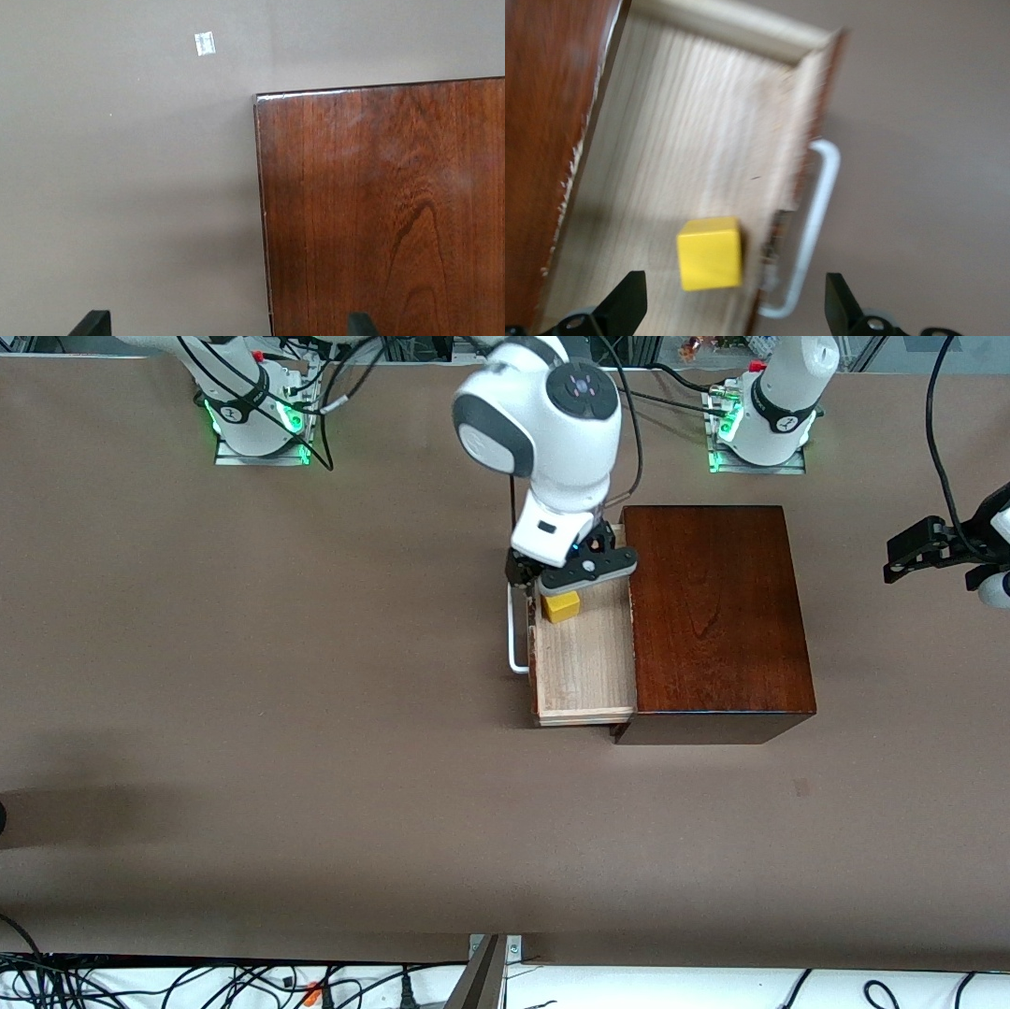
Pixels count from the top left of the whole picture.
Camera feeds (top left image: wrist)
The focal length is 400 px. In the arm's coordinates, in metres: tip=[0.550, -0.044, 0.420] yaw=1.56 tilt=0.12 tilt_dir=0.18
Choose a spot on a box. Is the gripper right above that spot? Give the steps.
Box: pixel (391, 226)
Going straight down, the gripper lands at: (241, 155)
Gap right in the picture ~ 0.146 m
Gap up in the picture ~ -0.040 m
Picture right, in the arm's axes = (cos(yaw), sin(yaw)) = (cos(1.56), sin(1.56)) = (0.011, 1.000)
Picture up, in the arm's axes = (-sin(yaw), cos(yaw)) = (-1.000, 0.011)
Move = gap right * picture right + gap up * picture up = 0.146 * (0.011, 1.000) + (-0.040) * (-1.000, 0.011) = (0.042, 0.146) m
Target = tip + move = (0.550, -0.044) + (0.042, 0.146) = (0.592, 0.102) m
Distance to move = sqrt(0.042**2 + 0.146**2) = 0.152 m
Lined up (within 0.02 m)? 0.152 >= 0.02, so no
